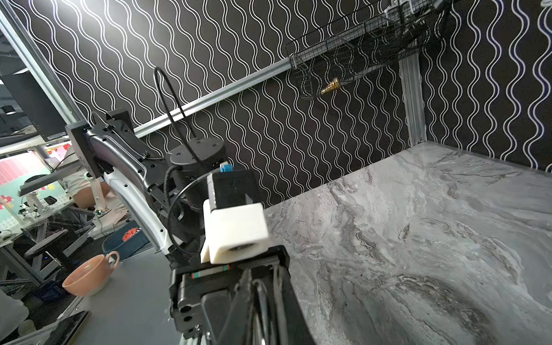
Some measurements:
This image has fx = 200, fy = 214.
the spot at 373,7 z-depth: 59.9 centimeters
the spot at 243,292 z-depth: 7.7 centimeters
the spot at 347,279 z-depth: 38.9 centimeters
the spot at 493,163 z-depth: 50.5 centimeters
